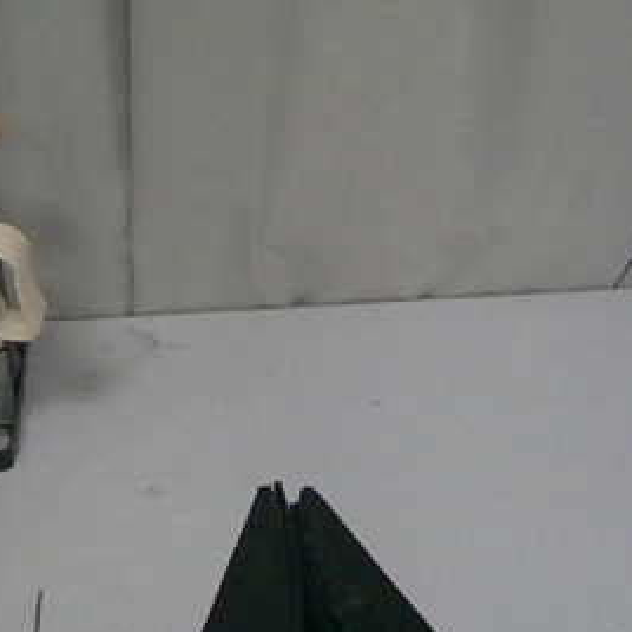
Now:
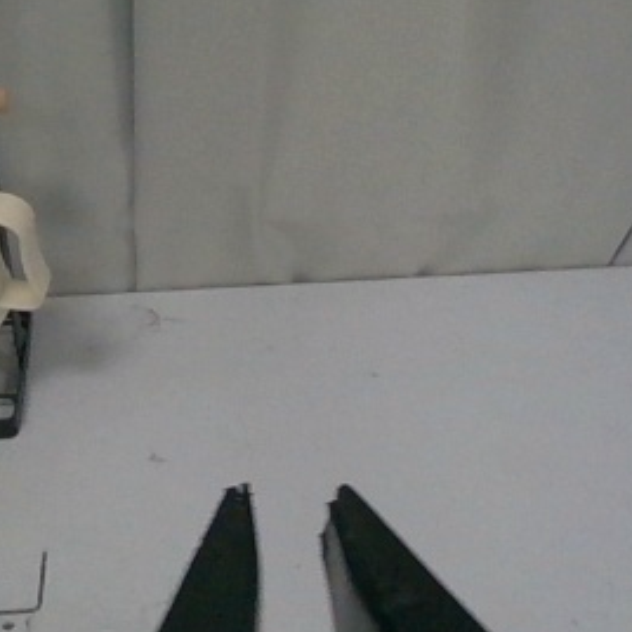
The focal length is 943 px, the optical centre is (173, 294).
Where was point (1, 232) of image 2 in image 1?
out of view
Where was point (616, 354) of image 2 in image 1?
[623, 380]
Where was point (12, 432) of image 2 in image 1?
[7, 465]
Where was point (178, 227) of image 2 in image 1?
[176, 251]
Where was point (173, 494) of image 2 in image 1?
[172, 528]
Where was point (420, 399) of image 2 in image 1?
[425, 428]
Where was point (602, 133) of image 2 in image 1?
[608, 154]
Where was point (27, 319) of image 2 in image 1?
[22, 347]
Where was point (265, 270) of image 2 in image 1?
[265, 293]
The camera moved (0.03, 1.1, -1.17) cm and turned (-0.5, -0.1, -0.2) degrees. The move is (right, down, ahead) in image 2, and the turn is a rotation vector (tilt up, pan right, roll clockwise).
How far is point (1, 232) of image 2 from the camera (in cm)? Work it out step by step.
Same point in image 1: out of view, so can't triangulate
Estimated depth ≈ 51.0 cm
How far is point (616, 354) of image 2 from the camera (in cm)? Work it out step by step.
Same point in image 1: (623, 380)
Lens distortion: small
Corrected for the turn = (623, 380) rotated by (0.5, 0.1, 0.2) degrees = (624, 373)
Shift in y = 373 - 354 = 19 px
Pixels from centre = 373 - 294 = 79 px
Depth = (focal length · move down - pixels from centre · move ahead) / shift = (943 · 1.1 - 79 · (-1.17)) / 19 = (1037.3 - (-92.43)) / 19 = 1129.73 / 19 = 59.5 cm
